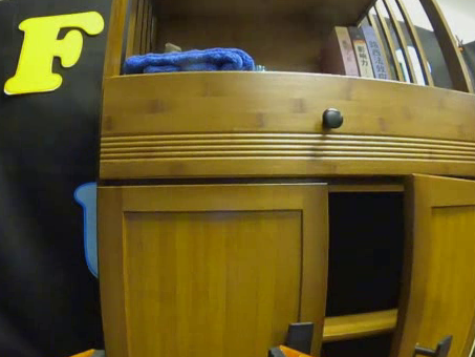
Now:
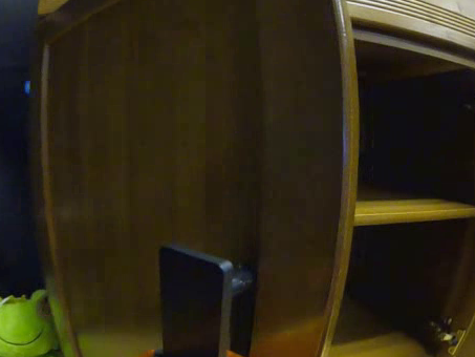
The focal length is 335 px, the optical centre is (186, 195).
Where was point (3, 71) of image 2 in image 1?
[53, 175]
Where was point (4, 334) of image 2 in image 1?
out of view
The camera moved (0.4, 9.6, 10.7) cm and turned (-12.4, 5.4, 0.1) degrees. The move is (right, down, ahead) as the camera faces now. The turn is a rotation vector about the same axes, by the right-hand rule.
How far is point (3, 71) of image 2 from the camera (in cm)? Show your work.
Same point in image 1: (53, 175)
Lens distortion: too large to triangulate
Depth ≈ 65.3 cm
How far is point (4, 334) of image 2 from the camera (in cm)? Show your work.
Same point in image 1: out of view, so can't triangulate
Depth ≈ 41.4 cm
